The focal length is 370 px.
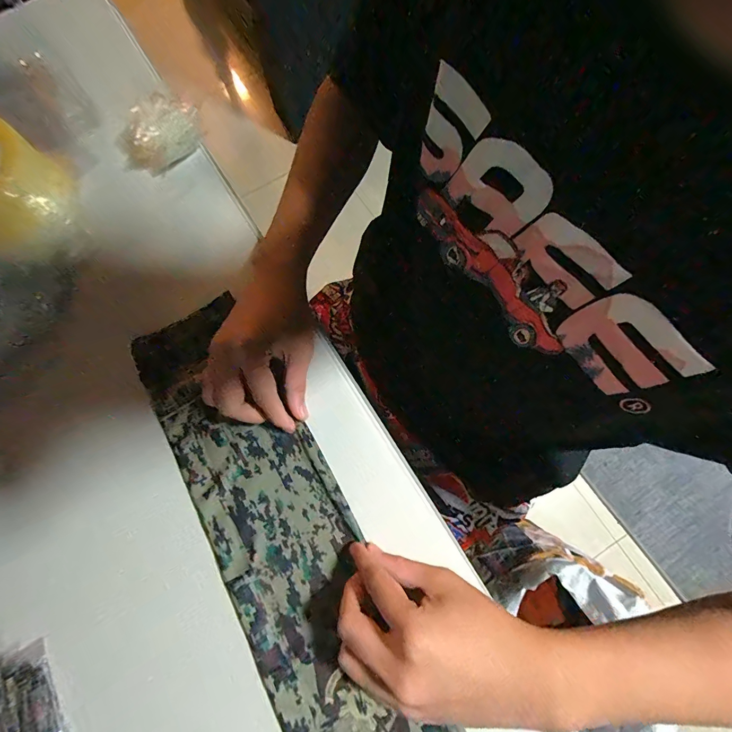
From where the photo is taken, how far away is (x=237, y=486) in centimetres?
32.7

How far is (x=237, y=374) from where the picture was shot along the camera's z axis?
29.4 centimetres

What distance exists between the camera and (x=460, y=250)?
275 mm

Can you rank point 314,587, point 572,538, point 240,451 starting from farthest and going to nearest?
point 572,538, point 240,451, point 314,587

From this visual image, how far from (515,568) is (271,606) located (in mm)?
417

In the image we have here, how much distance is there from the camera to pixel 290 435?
1.096 feet

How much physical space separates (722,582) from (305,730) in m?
1.102

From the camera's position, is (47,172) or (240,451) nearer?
(240,451)

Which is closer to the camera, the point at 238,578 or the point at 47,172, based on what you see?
the point at 238,578

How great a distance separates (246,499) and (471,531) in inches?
11.76

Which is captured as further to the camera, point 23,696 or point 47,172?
point 47,172

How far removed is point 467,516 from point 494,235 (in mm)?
363

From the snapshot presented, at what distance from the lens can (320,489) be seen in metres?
0.323

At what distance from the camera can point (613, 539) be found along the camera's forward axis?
0.967m

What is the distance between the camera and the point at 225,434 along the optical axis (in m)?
0.340

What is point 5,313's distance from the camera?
0.391 m

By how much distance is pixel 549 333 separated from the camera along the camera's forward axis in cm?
24.7

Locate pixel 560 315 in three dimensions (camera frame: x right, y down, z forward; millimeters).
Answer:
(124, -32, 237)

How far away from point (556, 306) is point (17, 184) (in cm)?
52.5

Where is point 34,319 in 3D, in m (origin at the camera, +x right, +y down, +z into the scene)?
(-0.357, -0.050, 0.399)

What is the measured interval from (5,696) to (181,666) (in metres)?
0.155

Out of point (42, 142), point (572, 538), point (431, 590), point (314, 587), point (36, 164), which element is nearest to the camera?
point (431, 590)

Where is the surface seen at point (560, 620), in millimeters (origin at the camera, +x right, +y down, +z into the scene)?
(421, 549, 801)
